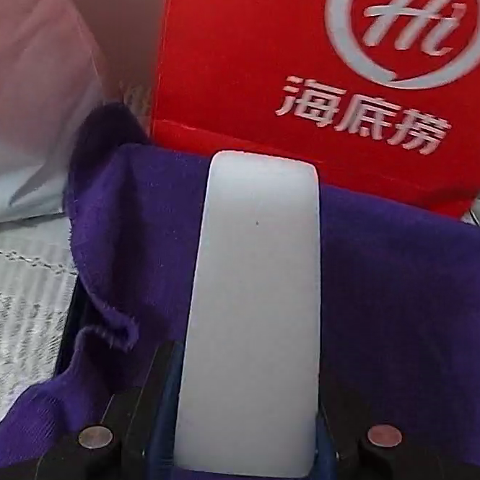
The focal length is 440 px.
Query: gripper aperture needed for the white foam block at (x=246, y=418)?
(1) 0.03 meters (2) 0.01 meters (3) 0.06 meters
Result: 1
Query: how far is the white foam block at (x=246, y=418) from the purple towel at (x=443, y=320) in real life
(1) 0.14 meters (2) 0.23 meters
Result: 2
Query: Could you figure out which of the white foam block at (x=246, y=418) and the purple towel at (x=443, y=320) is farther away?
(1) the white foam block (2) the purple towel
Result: 2
